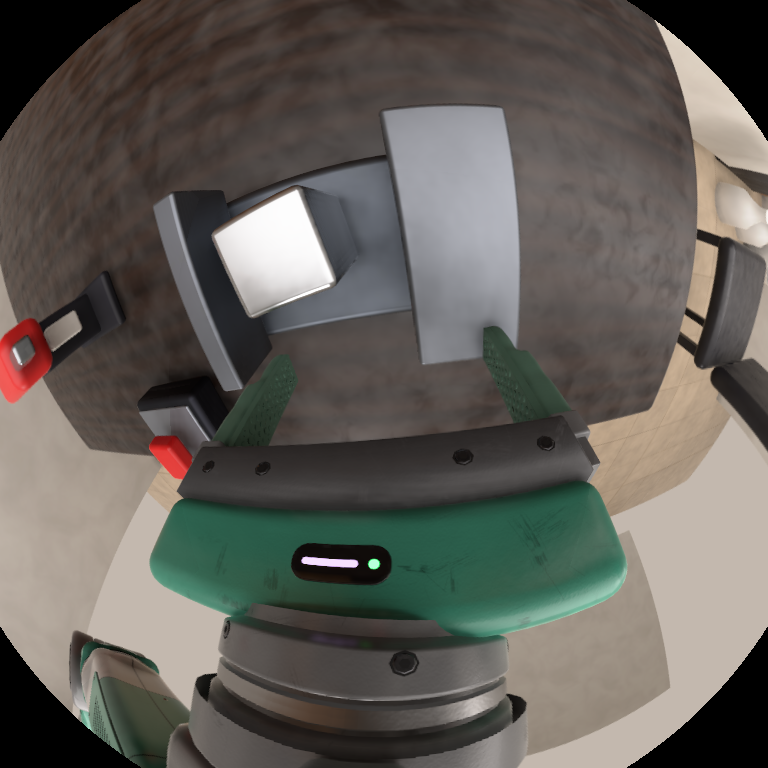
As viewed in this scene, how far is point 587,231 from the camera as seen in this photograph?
16.9 cm

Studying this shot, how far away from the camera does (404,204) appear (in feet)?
0.346

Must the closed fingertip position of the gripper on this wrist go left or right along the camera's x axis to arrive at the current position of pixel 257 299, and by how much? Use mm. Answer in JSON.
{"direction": "left", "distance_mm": 59}

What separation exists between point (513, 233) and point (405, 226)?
5.3 cm

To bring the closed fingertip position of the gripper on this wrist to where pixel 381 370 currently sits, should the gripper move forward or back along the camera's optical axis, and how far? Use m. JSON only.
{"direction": "forward", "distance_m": 0.113}

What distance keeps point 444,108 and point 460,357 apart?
13.3 cm

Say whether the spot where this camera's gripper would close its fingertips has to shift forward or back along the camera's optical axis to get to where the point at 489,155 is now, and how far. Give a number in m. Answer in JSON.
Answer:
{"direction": "back", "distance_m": 0.064}

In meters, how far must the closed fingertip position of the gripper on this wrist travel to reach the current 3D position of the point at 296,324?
0.094

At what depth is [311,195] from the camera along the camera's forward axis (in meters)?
0.097

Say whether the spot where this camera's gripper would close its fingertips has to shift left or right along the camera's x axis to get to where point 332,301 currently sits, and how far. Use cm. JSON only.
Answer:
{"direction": "left", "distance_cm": 3.9}

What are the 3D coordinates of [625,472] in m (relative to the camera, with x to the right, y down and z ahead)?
(2.137, 0.783, 1.664)

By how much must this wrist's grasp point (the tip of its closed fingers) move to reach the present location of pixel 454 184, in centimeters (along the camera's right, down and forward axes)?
(3.2, -7.4, -5.4)

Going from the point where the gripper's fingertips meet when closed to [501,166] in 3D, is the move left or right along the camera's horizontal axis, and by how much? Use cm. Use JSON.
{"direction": "right", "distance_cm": 5.4}

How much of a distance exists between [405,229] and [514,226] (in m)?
0.054

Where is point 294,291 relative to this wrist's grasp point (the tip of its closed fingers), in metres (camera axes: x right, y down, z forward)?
(-0.040, -0.024, -0.040)

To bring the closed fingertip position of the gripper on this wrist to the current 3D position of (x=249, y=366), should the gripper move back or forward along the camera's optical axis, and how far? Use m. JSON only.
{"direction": "forward", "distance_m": 0.029}

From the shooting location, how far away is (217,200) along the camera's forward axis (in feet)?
0.445

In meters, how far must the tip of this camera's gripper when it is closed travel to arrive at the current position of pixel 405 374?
0.117

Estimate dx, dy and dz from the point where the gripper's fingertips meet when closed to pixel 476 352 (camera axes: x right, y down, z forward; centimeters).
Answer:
(5.2, -0.1, -0.3)

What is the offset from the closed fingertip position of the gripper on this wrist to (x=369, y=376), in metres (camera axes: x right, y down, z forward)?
(-0.015, 0.009, 0.118)
